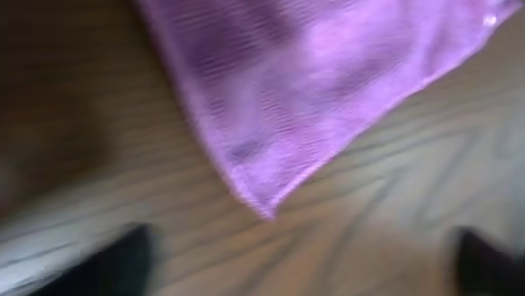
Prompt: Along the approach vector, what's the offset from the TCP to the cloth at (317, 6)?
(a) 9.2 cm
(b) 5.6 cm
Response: (a)

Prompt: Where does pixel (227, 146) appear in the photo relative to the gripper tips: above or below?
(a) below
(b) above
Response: (b)

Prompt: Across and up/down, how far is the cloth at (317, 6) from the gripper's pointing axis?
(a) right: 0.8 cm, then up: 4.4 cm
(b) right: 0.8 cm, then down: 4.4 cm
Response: (a)

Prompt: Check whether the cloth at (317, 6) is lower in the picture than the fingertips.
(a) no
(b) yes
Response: (a)

